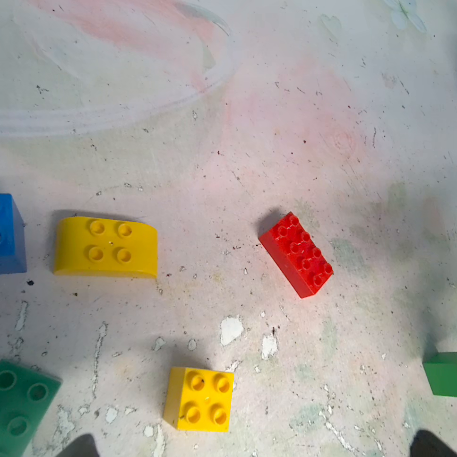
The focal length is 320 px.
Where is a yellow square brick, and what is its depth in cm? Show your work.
Location: (101, 246)
Edges: (105, 275), (107, 219)
Span in the image = √((107 - 105)² + (275 - 219)²) = 56 px
Physical span ≈ 3.4 cm
Distance = focal length × physical span / span in the image = 320 × 3.4 / 56 = 19.4 cm
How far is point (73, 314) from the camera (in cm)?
20.1
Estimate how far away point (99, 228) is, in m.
0.202
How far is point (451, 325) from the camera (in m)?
0.366
